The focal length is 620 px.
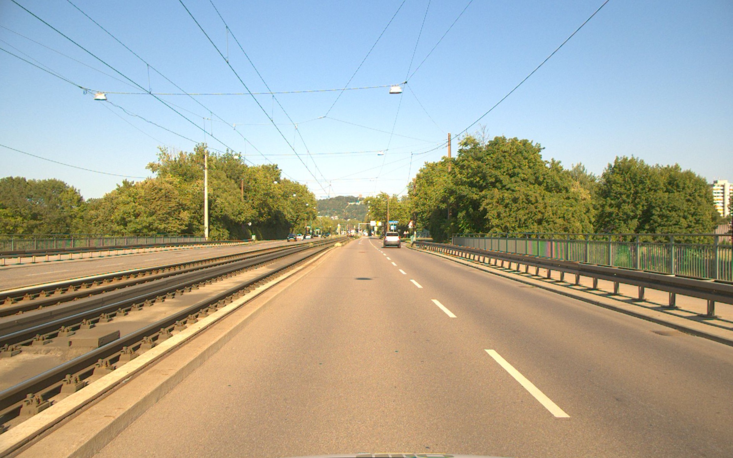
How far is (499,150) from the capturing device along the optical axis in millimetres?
59179

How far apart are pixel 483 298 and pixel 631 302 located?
3187 millimetres

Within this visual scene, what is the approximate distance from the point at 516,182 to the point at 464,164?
591 cm

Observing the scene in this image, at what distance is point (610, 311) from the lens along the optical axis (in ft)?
40.8

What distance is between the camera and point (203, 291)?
15.0 meters

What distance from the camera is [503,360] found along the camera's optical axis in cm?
748

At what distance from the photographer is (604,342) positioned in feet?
28.7

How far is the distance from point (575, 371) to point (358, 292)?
27.9ft

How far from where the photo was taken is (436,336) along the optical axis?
9.10 metres

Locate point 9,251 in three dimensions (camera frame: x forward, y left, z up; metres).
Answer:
(28.40, 16.74, -1.15)

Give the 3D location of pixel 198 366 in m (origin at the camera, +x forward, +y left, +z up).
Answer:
(6.77, 1.91, -1.48)

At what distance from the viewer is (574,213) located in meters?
55.3

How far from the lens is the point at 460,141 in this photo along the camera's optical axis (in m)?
61.4

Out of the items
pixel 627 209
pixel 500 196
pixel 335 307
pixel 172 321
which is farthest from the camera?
pixel 627 209

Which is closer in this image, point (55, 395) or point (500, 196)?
point (55, 395)

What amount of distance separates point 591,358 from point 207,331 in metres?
5.05

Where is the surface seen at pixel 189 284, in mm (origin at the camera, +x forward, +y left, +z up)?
(15686, 4646, -1430)

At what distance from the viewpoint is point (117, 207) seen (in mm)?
74579

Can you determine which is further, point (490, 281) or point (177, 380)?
point (490, 281)

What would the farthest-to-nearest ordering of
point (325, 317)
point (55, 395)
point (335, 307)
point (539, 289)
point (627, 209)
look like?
point (627, 209) > point (539, 289) > point (335, 307) > point (325, 317) > point (55, 395)

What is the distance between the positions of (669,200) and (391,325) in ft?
252

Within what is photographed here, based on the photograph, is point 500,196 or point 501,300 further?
point 500,196

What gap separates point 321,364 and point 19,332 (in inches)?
195
